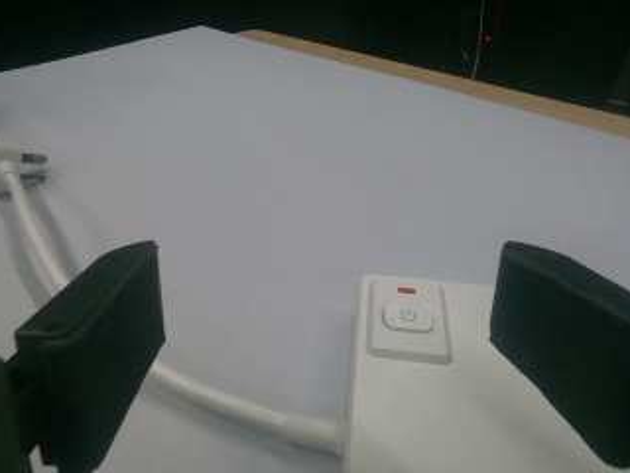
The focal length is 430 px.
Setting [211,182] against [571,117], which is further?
[571,117]

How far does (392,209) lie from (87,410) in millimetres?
219

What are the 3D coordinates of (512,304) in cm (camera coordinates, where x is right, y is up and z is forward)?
(4.1, -1.4, 9.3)

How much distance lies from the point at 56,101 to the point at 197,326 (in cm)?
34.7

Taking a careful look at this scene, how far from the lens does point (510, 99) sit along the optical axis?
438 mm

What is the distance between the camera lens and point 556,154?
0.32 m

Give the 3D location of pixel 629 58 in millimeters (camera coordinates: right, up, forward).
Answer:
(1103, 630, 1600)

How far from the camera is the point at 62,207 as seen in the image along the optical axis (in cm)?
25.7

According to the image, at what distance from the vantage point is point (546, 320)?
84 millimetres

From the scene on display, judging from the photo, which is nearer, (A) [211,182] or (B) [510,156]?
(A) [211,182]

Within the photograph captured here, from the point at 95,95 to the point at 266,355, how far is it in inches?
14.59

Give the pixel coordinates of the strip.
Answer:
(463, 393)

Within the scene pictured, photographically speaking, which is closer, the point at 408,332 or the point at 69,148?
the point at 408,332

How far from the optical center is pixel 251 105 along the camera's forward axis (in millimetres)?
394

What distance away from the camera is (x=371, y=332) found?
0.16m

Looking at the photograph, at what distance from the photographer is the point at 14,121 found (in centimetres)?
36.6

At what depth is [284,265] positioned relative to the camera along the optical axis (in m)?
0.22

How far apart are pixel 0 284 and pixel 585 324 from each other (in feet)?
0.79
